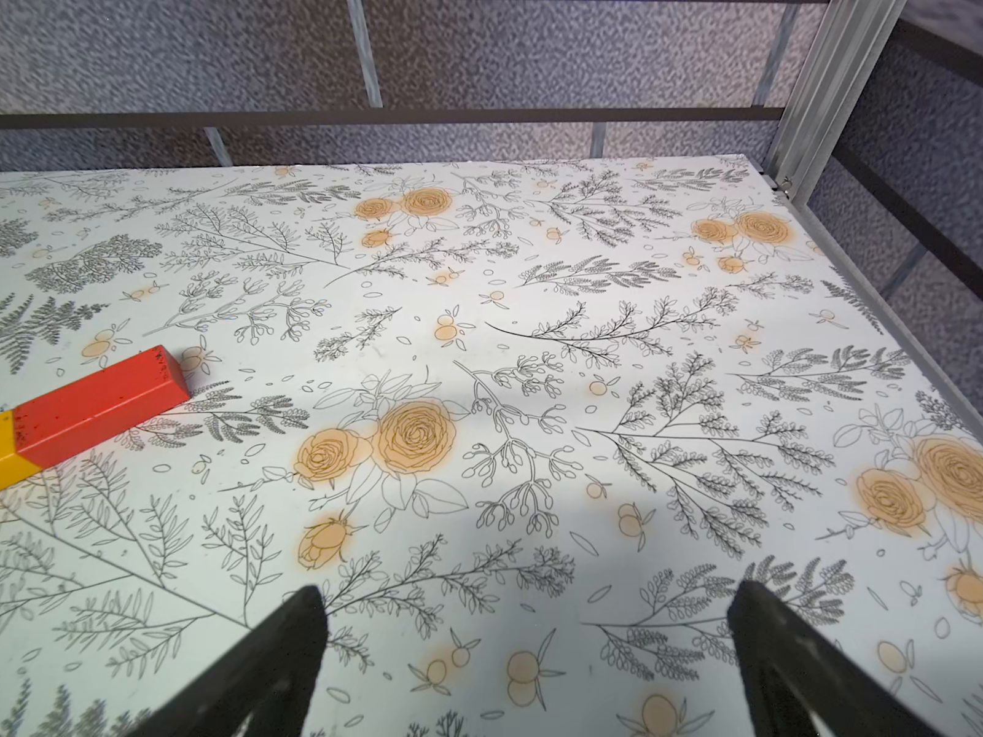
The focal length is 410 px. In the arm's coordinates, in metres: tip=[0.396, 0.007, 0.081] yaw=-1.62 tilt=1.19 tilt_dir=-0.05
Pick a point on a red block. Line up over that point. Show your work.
Red block: at (80, 416)
Spot straight below the gripper: (526, 662)
Gap right in the picture ≈ -0.209 m
Gap up in the picture ≈ 0.087 m
Picture right, in the arm's axes = (cos(yaw), sin(yaw)) = (cos(-1.62), sin(-1.62)) = (-0.049, -0.999)
Picture up, in the arm's axes = (-sin(yaw), cos(yaw)) = (0.999, -0.049)
Move = gap right · picture right + gap up · picture up = -0.209 · (-0.049, -0.999) + 0.087 · (0.999, -0.049) = (0.097, 0.205) m
Target = tip + move = (0.396, 0.007) + (0.097, 0.205) = (0.493, 0.212) m
Distance to move = √(0.097² + 0.205²) = 0.227 m
Already lined up (within 0.02 m)? 0.227 ≥ 0.02, so no
